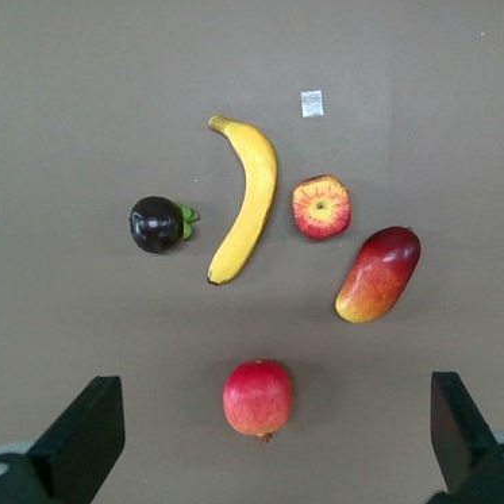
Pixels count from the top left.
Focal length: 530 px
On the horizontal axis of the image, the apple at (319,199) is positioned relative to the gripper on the right.
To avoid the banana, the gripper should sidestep right.
